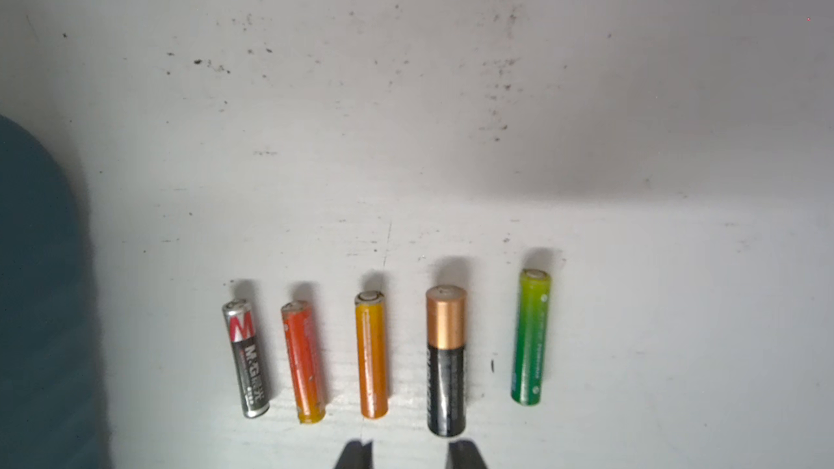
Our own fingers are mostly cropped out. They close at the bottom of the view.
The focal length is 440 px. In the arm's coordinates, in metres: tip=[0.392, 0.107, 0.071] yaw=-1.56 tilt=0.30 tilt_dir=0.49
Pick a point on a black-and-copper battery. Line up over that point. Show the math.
Black-and-copper battery: pixel (447, 298)
Where the gripper would land: (422, 344)
Error right in the picture ≈ 0.008 m
Error up in the picture ≈ 0.017 m
Picture right, in the arm's axes = (cos(yaw), sin(yaw)) = (cos(-1.56), sin(-1.56)) = (0.011, -1.000)
Picture up, in the arm's axes = (-sin(yaw), cos(yaw)) = (1.000, 0.011)
Move = error right × picture right + error up × picture up = 0.008 × (0.011, -1.000) + 0.017 × (1.000, 0.011) = (0.017, -0.008) m
New position = tip + move = (0.392, 0.107) + (0.017, -0.008) = (0.409, 0.099) m
Length of the move = √(0.017² + (-0.008)²) = 0.019 m
Lined up already (within 0.02 m)? 0.019 < 0.02, so yes
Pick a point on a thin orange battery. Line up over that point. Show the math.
Thin orange battery: pixel (296, 311)
Where the gripper would land: (422, 344)
Error right in the picture ≈ -0.045 m
Error up in the picture ≈ 0.007 m
Picture right, in the arm's axes = (cos(yaw), sin(yaw)) = (cos(-1.56), sin(-1.56)) = (0.011, -1.000)
Picture up, in the arm's axes = (-sin(yaw), cos(yaw)) = (1.000, 0.011)
Move = error right × picture right + error up × picture up = -0.045 × (0.011, -1.000) + 0.007 × (1.000, 0.011) = (0.007, 0.045) m
New position = tip + move = (0.392, 0.107) + (0.007, 0.045) = (0.399, 0.152) m
Length of the move = √(0.007² + 0.045²) = 0.046 m
Lined up already (within 0.02 m)? 0.046 ≥ 0.02, so no
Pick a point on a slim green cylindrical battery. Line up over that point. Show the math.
Slim green cylindrical battery: pixel (534, 279)
Where the gripper would land: (422, 344)
Error right in the picture ≈ 0.036 m
Error up in the picture ≈ 0.023 m
Picture right, in the arm's axes = (cos(yaw), sin(yaw)) = (cos(-1.56), sin(-1.56)) = (0.011, -1.000)
Picture up, in the arm's axes = (-sin(yaw), cos(yaw)) = (1.000, 0.011)
Move = error right × picture right + error up × picture up = 0.036 × (0.011, -1.000) + 0.023 × (1.000, 0.011) = (0.023, -0.036) m
New position = tip + move = (0.392, 0.107) + (0.023, -0.036) = (0.415, 0.071) m
Length of the move = √(0.023² + (-0.036)²) = 0.043 m
Lined up already (within 0.02 m)? 0.043 ≥ 0.02, so no
